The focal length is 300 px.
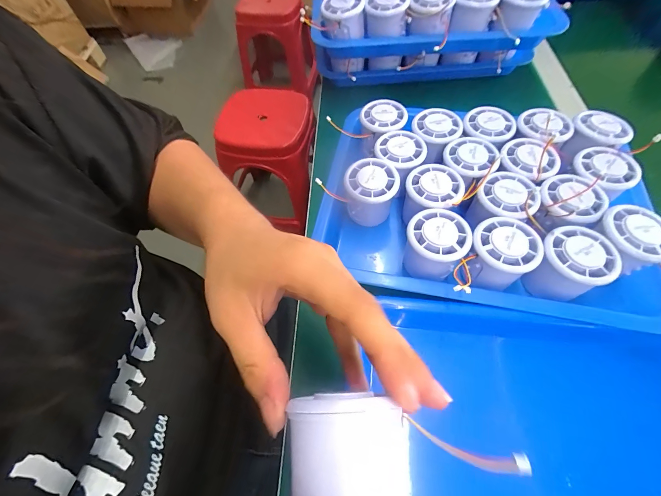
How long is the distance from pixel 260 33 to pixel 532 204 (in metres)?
1.54

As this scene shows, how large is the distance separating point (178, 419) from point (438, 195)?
1.029ft

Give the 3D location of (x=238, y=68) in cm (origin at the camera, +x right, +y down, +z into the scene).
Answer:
(-46.3, -90.6, 151.6)

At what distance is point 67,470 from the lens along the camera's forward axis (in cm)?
19.5

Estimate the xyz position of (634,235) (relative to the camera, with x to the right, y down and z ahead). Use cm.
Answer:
(25.5, -1.1, 25.2)

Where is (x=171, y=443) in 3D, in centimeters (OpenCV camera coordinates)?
(-13.6, 16.7, 25.6)

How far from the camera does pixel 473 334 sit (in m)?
0.28

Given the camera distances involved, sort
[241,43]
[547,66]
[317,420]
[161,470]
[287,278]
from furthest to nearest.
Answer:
[241,43]
[547,66]
[161,470]
[287,278]
[317,420]

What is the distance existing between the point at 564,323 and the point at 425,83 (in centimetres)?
39.5

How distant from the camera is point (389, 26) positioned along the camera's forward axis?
380 millimetres

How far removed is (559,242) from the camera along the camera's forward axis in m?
0.26

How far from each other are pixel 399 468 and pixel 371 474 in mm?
24

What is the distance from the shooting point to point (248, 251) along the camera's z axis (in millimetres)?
177

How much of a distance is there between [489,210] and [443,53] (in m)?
0.27

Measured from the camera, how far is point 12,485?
0.17 meters

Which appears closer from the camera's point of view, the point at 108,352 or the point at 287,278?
the point at 287,278

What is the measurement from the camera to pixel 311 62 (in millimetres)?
1749

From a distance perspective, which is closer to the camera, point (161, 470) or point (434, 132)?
point (161, 470)

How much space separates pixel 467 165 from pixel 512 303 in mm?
144

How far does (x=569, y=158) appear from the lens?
12.78 inches

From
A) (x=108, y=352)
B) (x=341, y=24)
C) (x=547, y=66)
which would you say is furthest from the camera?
(x=547, y=66)

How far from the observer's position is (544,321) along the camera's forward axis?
0.26 meters
